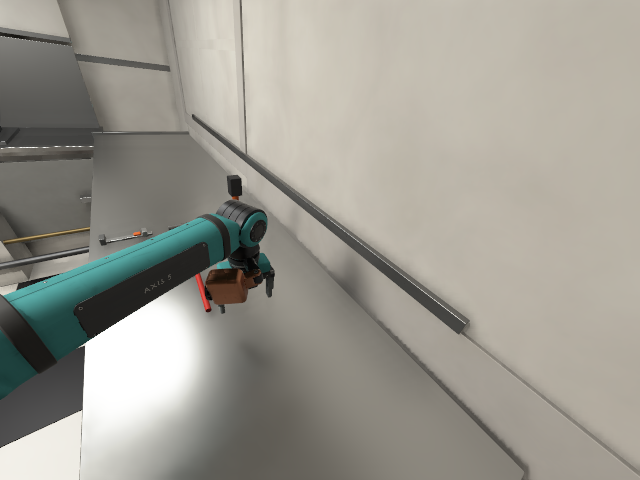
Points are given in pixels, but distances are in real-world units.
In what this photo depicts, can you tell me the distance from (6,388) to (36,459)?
4.790ft

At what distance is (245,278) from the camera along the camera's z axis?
462 mm

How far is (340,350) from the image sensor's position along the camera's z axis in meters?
0.632

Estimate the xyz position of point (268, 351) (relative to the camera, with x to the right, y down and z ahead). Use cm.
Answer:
(-12.8, 27.8, 60.5)

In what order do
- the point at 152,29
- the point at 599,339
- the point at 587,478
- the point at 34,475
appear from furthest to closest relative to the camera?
the point at 152,29 > the point at 34,475 > the point at 587,478 > the point at 599,339

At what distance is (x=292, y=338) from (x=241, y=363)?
136 mm

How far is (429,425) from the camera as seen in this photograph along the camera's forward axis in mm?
516

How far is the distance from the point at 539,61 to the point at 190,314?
34.76 inches

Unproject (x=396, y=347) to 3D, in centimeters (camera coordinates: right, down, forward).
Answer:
(20.8, 29.2, 66.1)

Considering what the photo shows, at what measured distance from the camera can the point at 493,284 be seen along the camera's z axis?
0.492m

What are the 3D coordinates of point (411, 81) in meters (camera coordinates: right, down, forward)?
(0.199, -0.345, 0.528)

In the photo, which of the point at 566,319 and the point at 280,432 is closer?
the point at 566,319

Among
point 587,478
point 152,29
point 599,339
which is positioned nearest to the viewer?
point 599,339

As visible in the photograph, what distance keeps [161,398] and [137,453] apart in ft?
0.285

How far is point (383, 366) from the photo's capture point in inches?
24.07

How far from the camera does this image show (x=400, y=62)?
53.8 centimetres

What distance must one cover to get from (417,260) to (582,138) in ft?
1.190

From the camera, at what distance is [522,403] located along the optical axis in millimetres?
492

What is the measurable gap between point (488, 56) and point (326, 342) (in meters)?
0.684

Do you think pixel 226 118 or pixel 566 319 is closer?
pixel 566 319

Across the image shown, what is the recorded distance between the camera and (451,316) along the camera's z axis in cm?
56.3

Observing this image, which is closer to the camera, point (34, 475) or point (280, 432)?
point (280, 432)

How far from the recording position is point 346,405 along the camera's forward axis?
0.527 m
